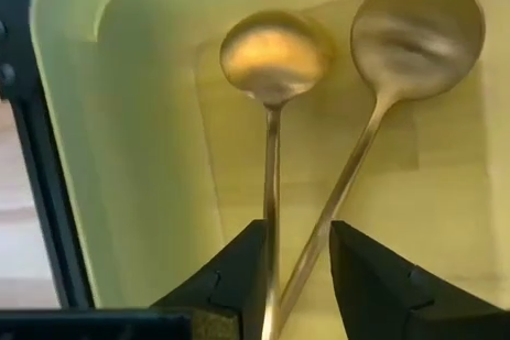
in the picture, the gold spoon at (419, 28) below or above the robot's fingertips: above
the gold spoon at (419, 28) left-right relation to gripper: right
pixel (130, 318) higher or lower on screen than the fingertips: lower
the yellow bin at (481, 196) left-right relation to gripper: right
